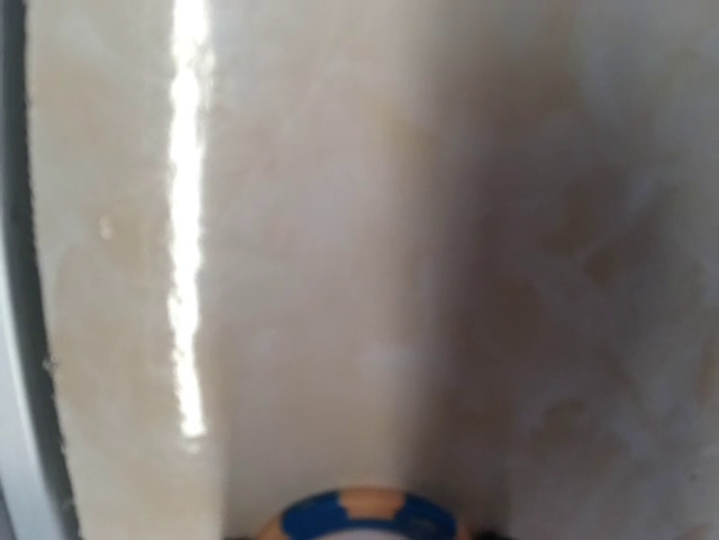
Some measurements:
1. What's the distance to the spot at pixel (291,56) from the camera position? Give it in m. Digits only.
0.065
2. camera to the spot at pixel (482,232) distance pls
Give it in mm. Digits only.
73
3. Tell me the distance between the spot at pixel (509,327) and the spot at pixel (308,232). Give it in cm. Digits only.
3.0
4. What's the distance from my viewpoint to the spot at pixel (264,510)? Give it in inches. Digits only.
3.5
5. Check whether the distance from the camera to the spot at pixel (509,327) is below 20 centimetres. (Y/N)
Y
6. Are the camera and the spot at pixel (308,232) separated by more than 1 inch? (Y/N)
Y
